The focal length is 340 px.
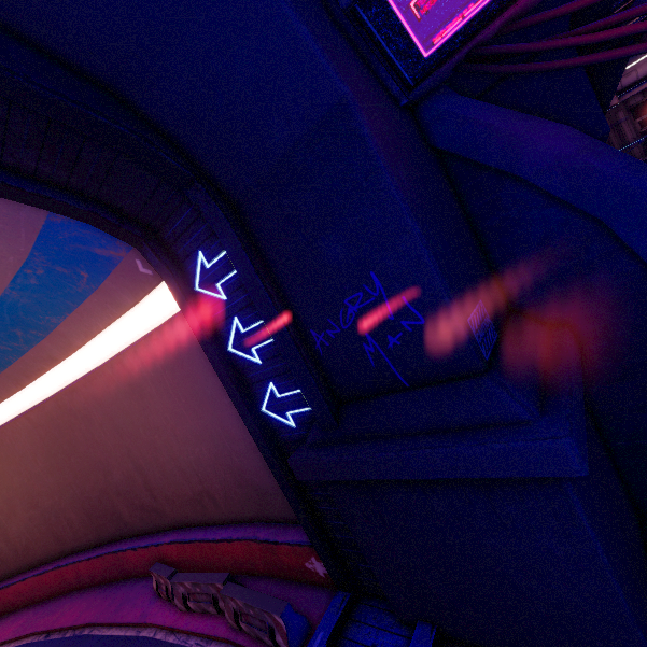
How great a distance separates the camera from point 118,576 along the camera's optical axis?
13.5 m

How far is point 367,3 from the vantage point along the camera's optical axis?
170 inches

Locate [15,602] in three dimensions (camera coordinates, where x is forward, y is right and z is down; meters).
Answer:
(15.55, -13.95, 12.62)

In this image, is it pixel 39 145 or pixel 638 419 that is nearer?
pixel 39 145

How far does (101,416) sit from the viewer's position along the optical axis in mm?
12079

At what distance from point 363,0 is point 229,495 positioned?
1152 cm

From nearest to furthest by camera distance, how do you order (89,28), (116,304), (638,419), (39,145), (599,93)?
(89,28)
(39,145)
(638,419)
(599,93)
(116,304)

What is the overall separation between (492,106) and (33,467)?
64.5 ft

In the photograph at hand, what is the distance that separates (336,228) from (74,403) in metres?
12.7

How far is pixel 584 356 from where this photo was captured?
5.95 m

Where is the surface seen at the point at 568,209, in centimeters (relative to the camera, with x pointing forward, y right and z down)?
(533, 377, -176)

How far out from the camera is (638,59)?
1610 cm

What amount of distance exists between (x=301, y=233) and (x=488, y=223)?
10.8 ft

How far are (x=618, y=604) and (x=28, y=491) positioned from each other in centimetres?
1986

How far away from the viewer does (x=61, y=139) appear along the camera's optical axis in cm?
500

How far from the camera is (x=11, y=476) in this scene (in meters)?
14.9

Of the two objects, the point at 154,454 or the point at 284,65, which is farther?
the point at 154,454

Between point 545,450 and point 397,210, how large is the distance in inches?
123

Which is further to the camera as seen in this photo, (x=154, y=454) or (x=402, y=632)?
(x=154, y=454)

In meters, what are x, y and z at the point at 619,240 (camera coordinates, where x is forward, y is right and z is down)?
(5.15, 4.39, -1.23)

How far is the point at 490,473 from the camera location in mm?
4092

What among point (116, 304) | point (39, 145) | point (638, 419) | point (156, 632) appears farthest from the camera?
point (156, 632)

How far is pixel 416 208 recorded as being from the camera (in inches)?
173
